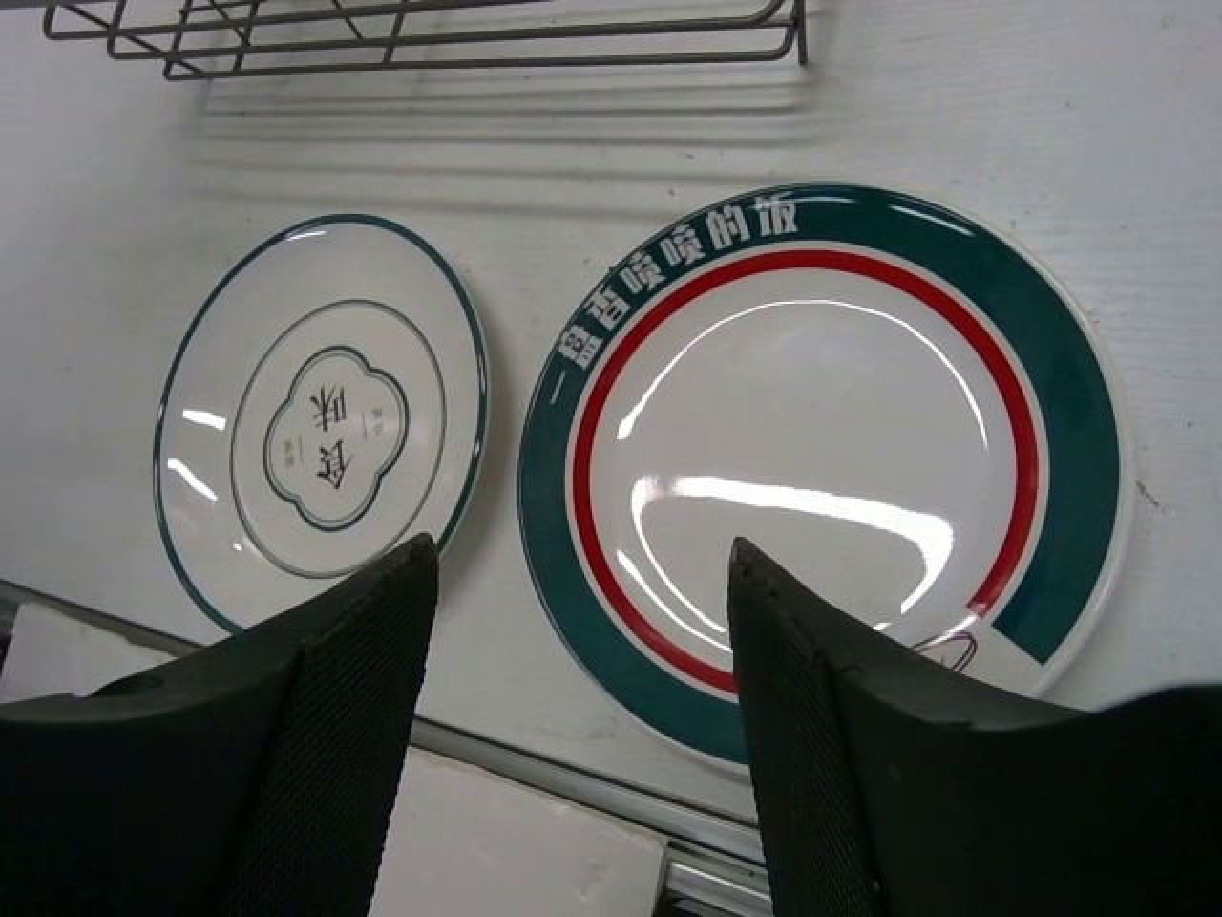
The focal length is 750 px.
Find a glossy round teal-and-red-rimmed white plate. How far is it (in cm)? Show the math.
Position in the image: (829, 373)
Edges: (522, 531), (1115, 391)
Size in pixels = sqrt((1115 - 522)^2 + (531 - 391)^2) = 609 px
Physical size: about 19.8 cm
Depth = focal length * physical size / size in pixels = 750 * 19.8 / 609 = 24.4 cm
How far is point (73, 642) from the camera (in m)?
0.410
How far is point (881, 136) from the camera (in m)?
0.271
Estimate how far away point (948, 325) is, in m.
0.245
